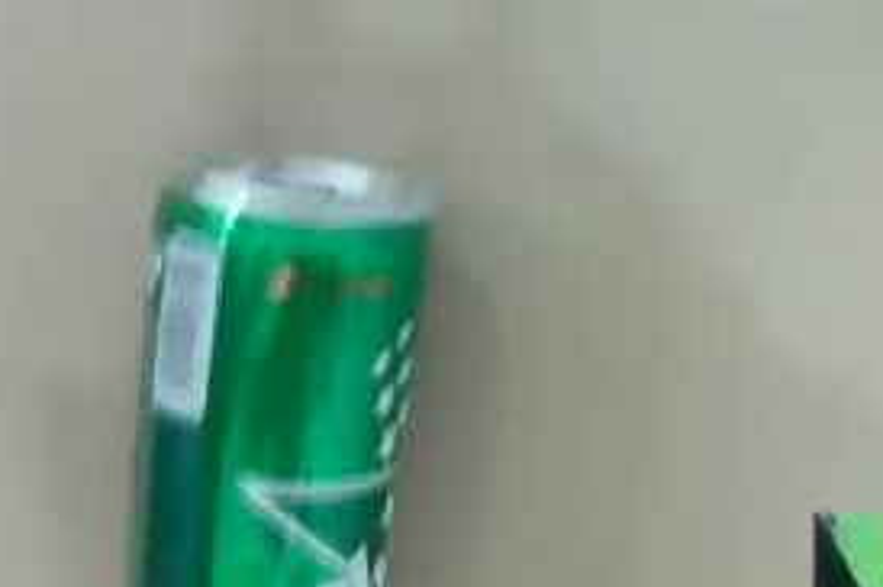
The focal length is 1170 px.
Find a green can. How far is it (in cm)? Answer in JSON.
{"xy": [285, 259], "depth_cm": 19.0}
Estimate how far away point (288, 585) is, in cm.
20.0
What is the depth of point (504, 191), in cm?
24.0
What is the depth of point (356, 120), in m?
0.238
